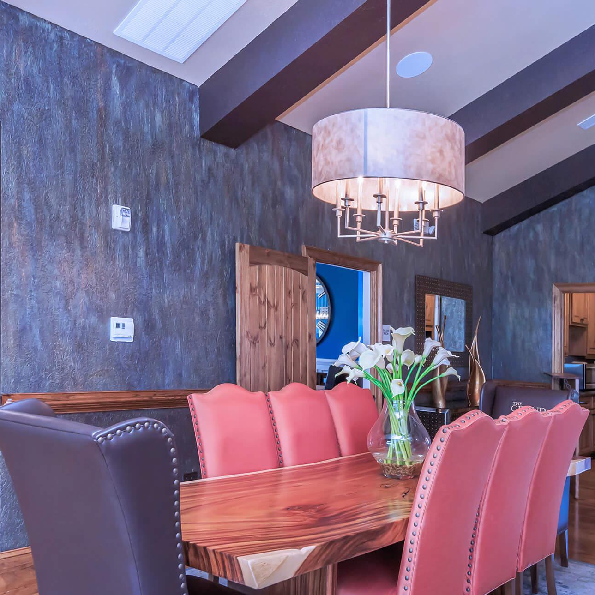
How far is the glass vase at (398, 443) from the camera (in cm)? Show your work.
Edge pixels: (397, 402), (397, 478)
True span ≈ 29.9 cm
Apparent span = 478 − 402 = 76 px
Focal length ≈ 660 px
Distance from the camera = focal length × true span ÷ apparent span = 660 × 29.9 ÷ 76 = 259.7 cm
